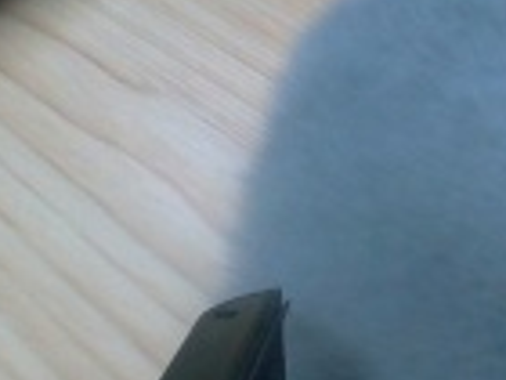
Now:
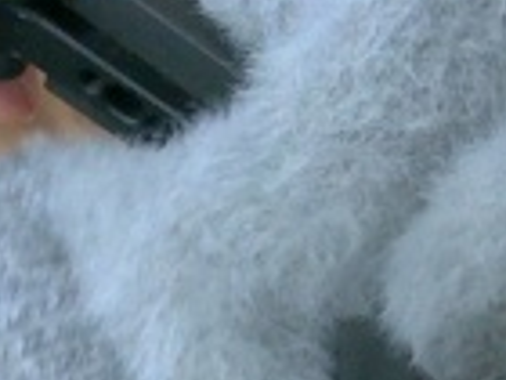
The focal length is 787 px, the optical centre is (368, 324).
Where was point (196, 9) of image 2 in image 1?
out of view
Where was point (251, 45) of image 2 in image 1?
out of view
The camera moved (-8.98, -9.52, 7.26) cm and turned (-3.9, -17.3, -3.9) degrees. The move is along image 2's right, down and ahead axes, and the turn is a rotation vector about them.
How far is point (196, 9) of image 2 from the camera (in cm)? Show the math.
Match in image 1: out of view, so can't triangulate
Estimated depth ≈ 9.8 cm
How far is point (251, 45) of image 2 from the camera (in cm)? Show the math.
Match in image 1: out of view, so can't triangulate
Estimated depth ≈ 9.9 cm
